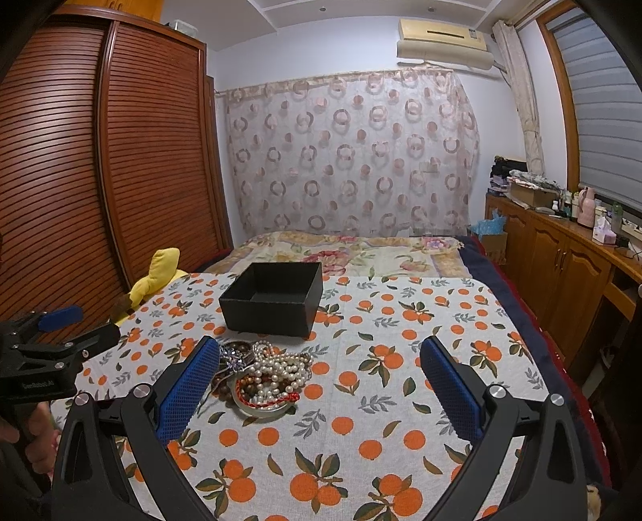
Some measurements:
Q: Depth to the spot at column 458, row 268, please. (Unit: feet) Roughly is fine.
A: 3 ft
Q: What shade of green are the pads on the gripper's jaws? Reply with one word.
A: Blue
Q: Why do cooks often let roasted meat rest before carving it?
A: Resting helps the meat hold on to more of its juices when it is cut.
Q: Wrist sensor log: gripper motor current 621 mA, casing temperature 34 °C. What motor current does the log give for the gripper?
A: The log gives a gripper motor current of 621 mA.
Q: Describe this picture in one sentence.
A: A gripper with blue pads reaches over a bed in a bedroom, where a printed cloth holds some items, with wooden furniture and a curtain around it.
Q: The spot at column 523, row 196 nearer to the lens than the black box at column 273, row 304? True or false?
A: false
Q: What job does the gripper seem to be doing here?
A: It seems to be about to move beaded jewellery from a bowl into a box.
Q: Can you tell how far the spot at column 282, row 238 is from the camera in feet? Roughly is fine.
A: 5 ft
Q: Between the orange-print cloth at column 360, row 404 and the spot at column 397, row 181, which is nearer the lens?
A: the orange-print cloth at column 360, row 404
